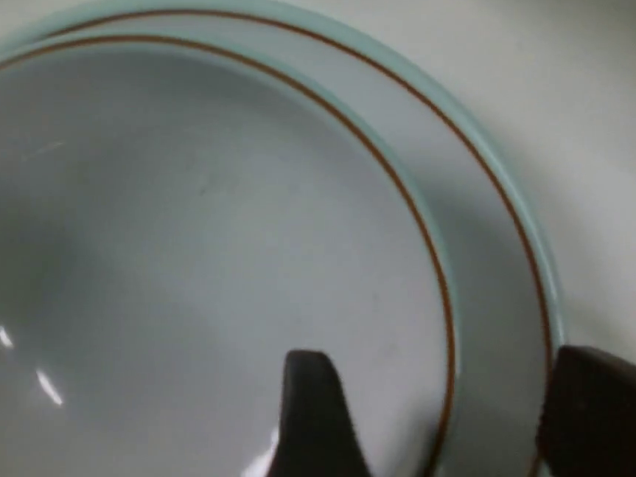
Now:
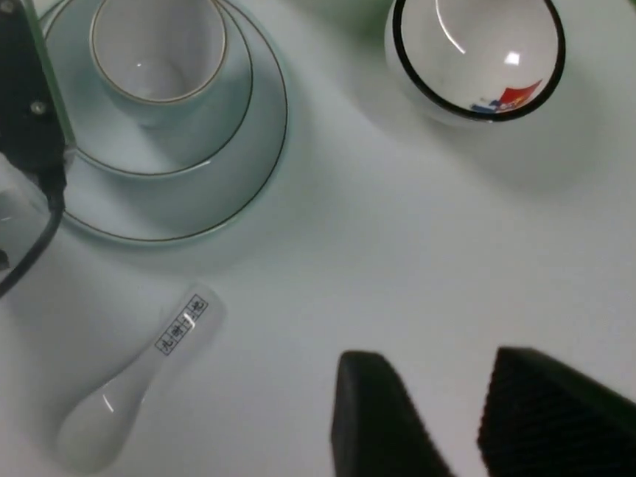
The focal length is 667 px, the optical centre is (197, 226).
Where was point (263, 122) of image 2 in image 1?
[479, 350]
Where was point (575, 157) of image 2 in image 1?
out of view
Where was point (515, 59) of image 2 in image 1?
out of view
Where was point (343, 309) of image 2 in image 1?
out of view
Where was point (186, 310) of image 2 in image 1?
out of view
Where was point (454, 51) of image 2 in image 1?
out of view
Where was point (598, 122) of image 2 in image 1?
out of view
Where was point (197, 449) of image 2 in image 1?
out of view
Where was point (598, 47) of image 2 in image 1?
out of view
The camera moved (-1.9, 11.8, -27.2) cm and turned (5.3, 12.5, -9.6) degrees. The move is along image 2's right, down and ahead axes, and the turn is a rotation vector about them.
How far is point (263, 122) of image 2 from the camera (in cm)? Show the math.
Same point in image 1: (479, 350)
Lens distortion: small
With the camera's turn undone = (479, 350) rotated by (-5.3, -12.5, 9.6) degrees = (297, 438)
Shift in y = 438 − 122 = 316 px
Pixels from centre = 438 − 226 = 212 px
Depth = (focal length × move down − pixels from centre × move ahead) ÷ shift = (667 × 11.8 − 212 × (-27.2)) ÷ 316 = (7870.6 − (-5766.4)) ÷ 316 = 13637 ÷ 316 = 43.2 cm
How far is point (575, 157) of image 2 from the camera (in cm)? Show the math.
Same point in image 1: out of view, so can't triangulate
Depth by eye ≈ 47.0 cm
